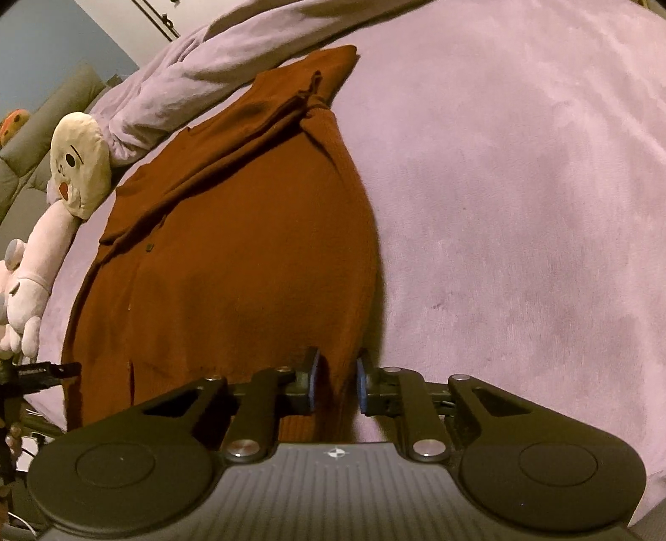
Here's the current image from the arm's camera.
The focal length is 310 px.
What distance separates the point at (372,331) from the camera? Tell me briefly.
Depth: 0.154 m.

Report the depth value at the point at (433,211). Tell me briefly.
Estimated at 0.163 m.

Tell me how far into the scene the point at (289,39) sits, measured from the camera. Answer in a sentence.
It's about 0.403 m away.

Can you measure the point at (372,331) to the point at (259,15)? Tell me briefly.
approx 0.563 m

